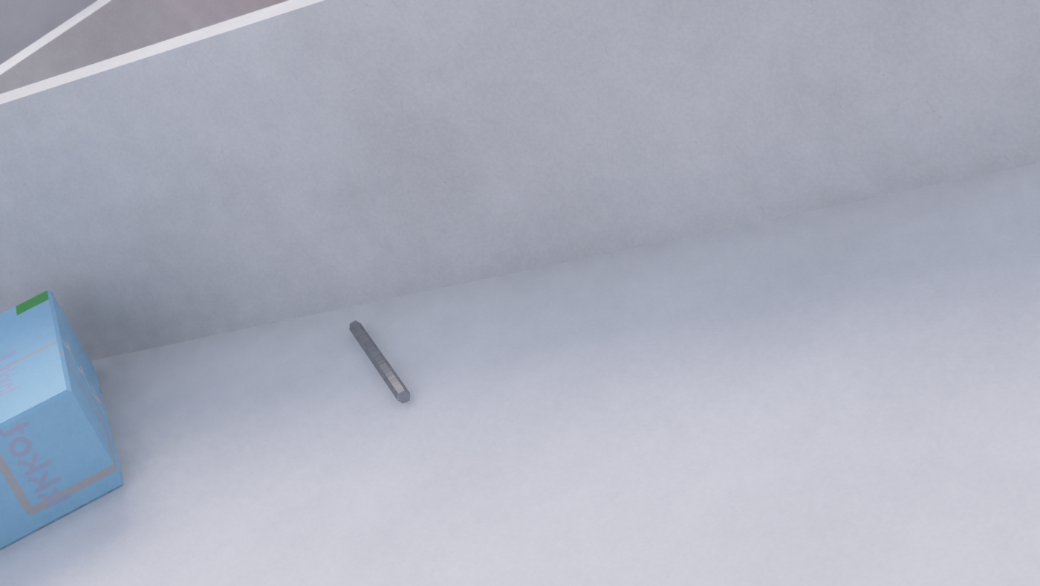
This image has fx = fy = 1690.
So how far away from us is the spot at x=53, y=483 in this picture?
Answer: Depth: 37 centimeters.
How far away from the viewer does the spot at x=661, y=537 sit?
Answer: I'd estimate 27 centimeters.
Between the spot at x=353, y=87 and the spot at x=449, y=192, what's the distance?
Answer: Around 3 centimeters, point to point.
Could you work out the distance between the spot at x=455, y=161 and the spot at x=286, y=18?
Answer: ~5 centimeters
